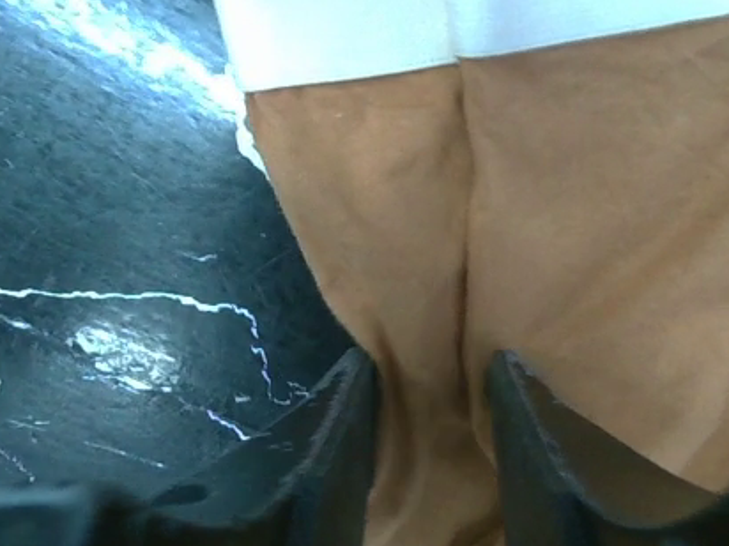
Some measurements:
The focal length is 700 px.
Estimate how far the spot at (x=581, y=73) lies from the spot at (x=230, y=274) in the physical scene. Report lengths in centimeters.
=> 8.0 cm
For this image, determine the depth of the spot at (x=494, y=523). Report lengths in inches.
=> 6.3 in
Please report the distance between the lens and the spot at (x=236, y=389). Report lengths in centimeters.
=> 15.4 cm
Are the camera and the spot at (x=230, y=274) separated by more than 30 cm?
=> no
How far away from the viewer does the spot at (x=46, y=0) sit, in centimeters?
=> 12.9 cm
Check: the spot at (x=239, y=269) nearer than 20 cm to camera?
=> yes
